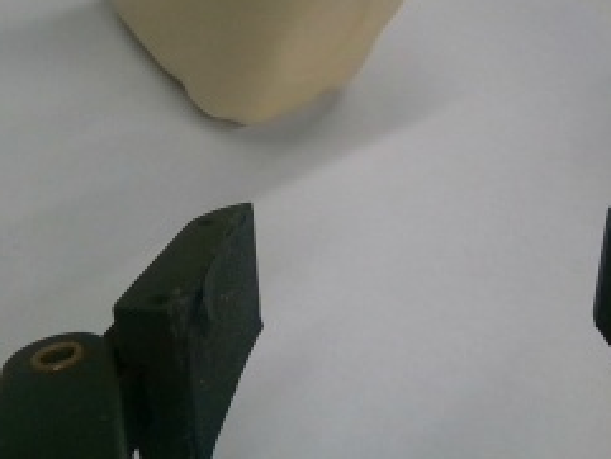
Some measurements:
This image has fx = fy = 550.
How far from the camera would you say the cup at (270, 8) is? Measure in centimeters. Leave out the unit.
15.8
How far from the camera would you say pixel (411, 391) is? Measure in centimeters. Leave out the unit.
18.4
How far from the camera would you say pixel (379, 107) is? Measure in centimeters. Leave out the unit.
25.0
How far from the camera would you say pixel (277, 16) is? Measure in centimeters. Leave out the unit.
15.9
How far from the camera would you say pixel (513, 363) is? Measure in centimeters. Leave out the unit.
20.2
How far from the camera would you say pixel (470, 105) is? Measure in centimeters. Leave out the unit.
27.5
